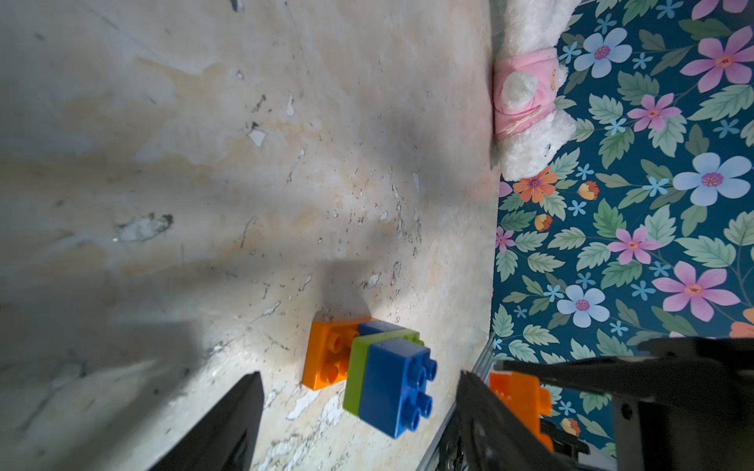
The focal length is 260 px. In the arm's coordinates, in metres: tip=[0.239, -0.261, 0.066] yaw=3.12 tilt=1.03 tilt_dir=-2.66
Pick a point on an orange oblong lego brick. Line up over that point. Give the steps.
Orange oblong lego brick: pixel (331, 337)
Spot straight below the gripper: (271, 347)
Gap right in the image ≈ 0.029 m
Gap up in the image ≈ -0.002 m
Image right, in the arm's axes = (cos(yaw), sin(yaw)) = (cos(3.12), sin(3.12)) = (-1.000, 0.022)
Image up, in the arm's axes = (-sin(yaw), cos(yaw)) = (-0.022, -1.000)
Move = gap right × image right + gap up × image up = 0.029 × (-1.000, 0.022) + (-0.002) × (-0.022, -1.000) = (-0.029, 0.003) m
Goal = tip + move = (0.239, -0.261) + (-0.029, 0.003) = (0.210, -0.258) m
Distance to move = √((-0.029)² + 0.003²) = 0.029 m
Lined up before moving (within 0.02 m)? 0.029 ≥ 0.02, so no
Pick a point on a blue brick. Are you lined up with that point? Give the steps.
Blue brick: pixel (401, 367)
Spot straight below the gripper: (271, 347)
Gap right in the image ≈ 0.025 m
Gap up in the image ≈ -0.003 m
Image right, in the arm's axes = (cos(yaw), sin(yaw)) = (cos(3.12), sin(3.12)) = (-1.000, 0.022)
Image up, in the arm's axes = (-sin(yaw), cos(yaw)) = (-0.022, -1.000)
Move = gap right × image right + gap up × image up = 0.025 × (-1.000, 0.022) + (-0.003) × (-0.022, -1.000) = (-0.025, 0.004) m
Goal = tip + move = (0.239, -0.261) + (-0.025, 0.004) = (0.214, -0.257) m
Distance to move = √((-0.025)² + 0.004²) = 0.025 m
Lined up (within 0.02 m)? 0.025 ≥ 0.02, so no
